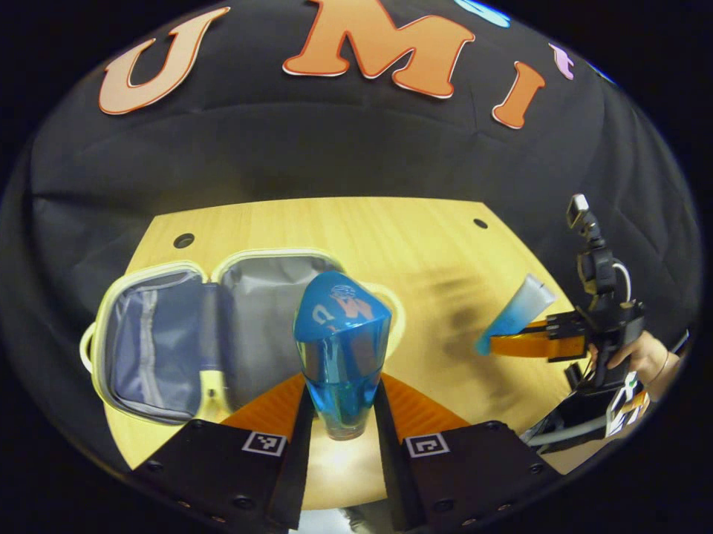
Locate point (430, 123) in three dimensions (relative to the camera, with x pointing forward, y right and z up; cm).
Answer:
(45.8, 18.3, 39.5)

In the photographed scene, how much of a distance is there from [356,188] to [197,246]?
437 millimetres

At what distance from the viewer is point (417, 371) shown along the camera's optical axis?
13.16 inches

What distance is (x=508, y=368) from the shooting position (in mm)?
346

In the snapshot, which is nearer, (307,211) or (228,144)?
(228,144)

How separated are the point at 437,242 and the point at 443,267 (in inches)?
3.81

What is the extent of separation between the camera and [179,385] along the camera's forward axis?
0.217 metres

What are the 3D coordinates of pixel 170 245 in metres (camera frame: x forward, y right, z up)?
(0.429, -0.432, 0.059)

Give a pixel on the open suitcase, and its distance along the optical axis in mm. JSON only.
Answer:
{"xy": [150, 348], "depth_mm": 235}

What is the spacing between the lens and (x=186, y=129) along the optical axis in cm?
30.6

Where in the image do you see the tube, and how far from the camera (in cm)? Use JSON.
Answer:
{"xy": [513, 311], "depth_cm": 22.7}

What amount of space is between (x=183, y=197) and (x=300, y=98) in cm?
38.4

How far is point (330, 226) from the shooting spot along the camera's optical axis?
568 mm

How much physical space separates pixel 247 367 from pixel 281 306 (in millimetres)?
134

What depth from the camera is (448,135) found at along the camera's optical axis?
503 mm

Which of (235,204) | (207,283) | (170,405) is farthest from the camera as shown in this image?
(235,204)

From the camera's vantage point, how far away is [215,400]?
8.09 inches

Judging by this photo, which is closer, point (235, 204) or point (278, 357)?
point (278, 357)

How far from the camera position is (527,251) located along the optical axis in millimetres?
672

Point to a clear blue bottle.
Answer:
(342, 348)

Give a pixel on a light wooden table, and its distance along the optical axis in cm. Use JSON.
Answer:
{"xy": [437, 252], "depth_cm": 56.3}
